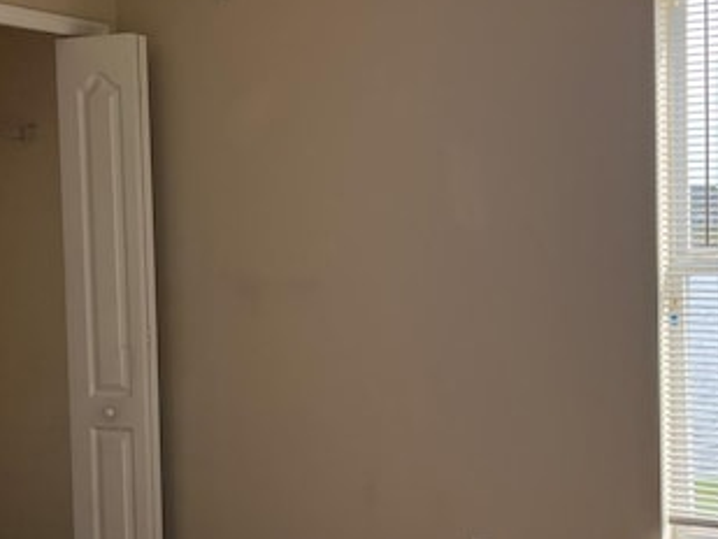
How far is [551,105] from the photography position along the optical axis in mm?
3175

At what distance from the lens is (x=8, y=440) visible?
4.60m

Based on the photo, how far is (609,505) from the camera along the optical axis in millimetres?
3138

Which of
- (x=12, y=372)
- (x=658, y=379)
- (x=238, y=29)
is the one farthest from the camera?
(x=12, y=372)

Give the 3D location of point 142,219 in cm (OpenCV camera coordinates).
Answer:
(-77, -18, 387)

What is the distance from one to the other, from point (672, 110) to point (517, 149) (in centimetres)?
48

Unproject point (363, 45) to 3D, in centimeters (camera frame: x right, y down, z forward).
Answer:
(2, -74, 352)

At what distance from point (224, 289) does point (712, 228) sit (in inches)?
68.9

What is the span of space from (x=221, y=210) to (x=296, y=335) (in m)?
0.54

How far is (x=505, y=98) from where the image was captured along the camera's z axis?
3255 mm

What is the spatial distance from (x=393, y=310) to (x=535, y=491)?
0.74 m

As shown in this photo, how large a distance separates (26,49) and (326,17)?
4.91ft

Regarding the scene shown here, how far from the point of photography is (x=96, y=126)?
3890mm

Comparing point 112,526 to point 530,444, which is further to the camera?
point 112,526

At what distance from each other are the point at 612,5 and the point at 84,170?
1960 mm

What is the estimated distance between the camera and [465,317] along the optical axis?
11.0ft

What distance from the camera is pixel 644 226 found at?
9.99 ft

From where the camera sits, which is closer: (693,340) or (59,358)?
(693,340)

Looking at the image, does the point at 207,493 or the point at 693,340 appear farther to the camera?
the point at 207,493

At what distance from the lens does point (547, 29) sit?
317cm

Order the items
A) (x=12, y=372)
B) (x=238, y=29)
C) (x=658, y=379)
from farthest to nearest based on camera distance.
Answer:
(x=12, y=372) > (x=238, y=29) > (x=658, y=379)

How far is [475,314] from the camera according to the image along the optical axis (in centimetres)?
335

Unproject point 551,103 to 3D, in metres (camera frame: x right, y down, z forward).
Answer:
(0.59, -0.50, 3.18)
